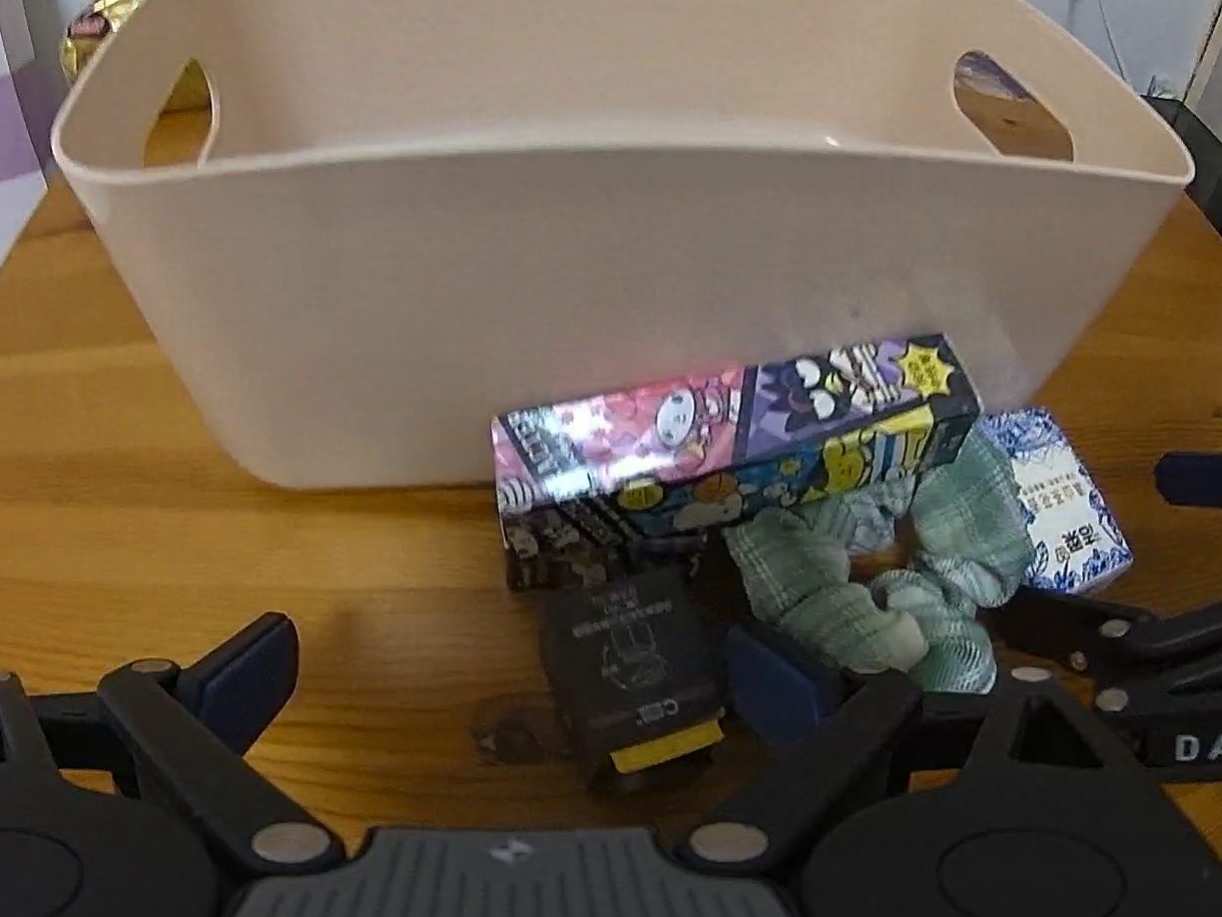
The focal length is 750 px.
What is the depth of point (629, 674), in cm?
15.0
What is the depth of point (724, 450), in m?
0.152
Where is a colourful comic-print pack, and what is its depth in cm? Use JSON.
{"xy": [612, 473], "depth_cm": 15.5}
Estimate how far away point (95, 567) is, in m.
0.199
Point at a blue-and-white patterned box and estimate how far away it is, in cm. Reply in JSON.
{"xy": [1078, 545], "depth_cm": 17.3}
